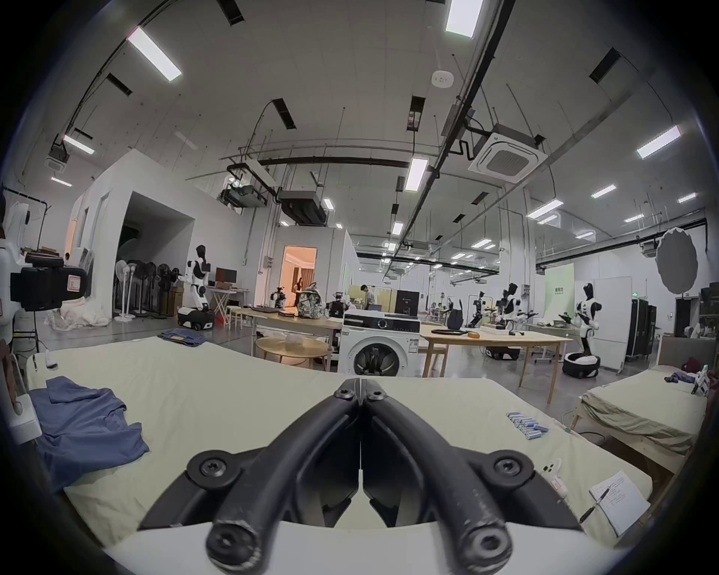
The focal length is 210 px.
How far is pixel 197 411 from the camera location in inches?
17.94

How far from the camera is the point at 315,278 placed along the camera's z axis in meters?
6.693

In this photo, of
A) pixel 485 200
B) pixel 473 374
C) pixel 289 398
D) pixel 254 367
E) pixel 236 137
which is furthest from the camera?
pixel 485 200

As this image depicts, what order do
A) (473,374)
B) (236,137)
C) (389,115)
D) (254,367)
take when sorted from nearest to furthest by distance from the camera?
(254,367) < (473,374) < (389,115) < (236,137)

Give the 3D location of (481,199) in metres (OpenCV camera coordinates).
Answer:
(4.740, -3.430, 6.984)

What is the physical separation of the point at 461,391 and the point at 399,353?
700 millimetres

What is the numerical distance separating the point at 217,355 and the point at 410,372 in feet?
4.422

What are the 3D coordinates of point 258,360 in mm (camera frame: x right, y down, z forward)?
(-561, 406, 1056)

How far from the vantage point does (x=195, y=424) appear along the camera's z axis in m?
0.395

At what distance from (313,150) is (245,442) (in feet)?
22.707

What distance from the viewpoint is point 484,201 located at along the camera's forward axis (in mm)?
7142

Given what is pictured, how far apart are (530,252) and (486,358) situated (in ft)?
13.743

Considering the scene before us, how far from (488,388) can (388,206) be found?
858.8 cm

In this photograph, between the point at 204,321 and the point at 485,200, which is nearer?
the point at 204,321

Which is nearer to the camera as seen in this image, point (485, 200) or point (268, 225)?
point (268, 225)

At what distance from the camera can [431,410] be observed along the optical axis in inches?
28.32

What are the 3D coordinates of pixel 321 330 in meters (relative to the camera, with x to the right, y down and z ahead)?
(-0.310, 0.352, 1.699)

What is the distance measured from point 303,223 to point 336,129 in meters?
3.168

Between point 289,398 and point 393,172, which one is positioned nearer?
point 289,398

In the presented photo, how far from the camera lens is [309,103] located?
12.274 feet

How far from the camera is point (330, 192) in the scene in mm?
8265

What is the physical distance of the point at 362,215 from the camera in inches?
345.30

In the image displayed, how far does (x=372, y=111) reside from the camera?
396.6 centimetres
